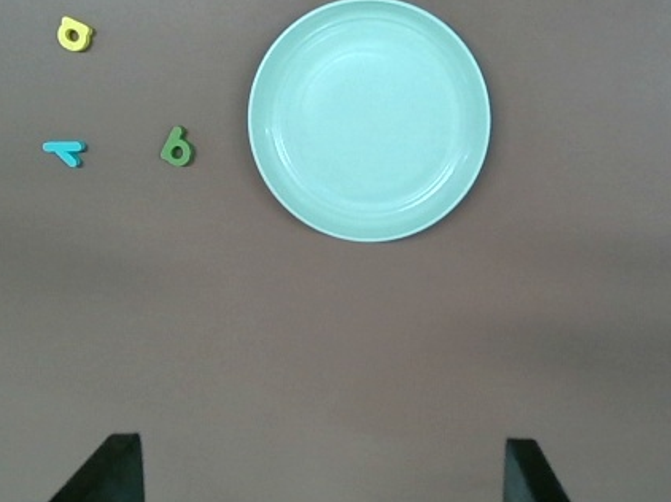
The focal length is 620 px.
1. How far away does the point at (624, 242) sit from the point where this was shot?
0.528 m.
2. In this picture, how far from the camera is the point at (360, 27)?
0.495 m.
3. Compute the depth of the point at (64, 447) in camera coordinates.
0.647 m.
